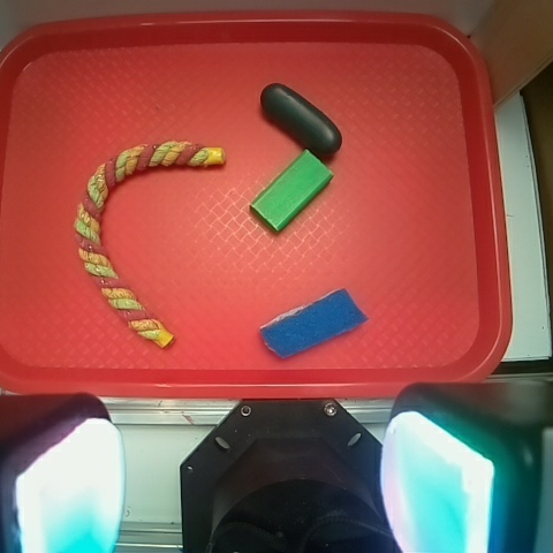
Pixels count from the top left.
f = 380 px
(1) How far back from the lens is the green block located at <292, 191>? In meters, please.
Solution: 0.28
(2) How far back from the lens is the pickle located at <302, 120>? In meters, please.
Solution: 0.28
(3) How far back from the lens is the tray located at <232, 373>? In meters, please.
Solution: 0.27
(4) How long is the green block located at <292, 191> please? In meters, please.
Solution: 0.06
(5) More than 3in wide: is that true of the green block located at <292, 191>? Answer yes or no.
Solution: no
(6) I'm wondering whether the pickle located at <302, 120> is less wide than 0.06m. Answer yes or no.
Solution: yes
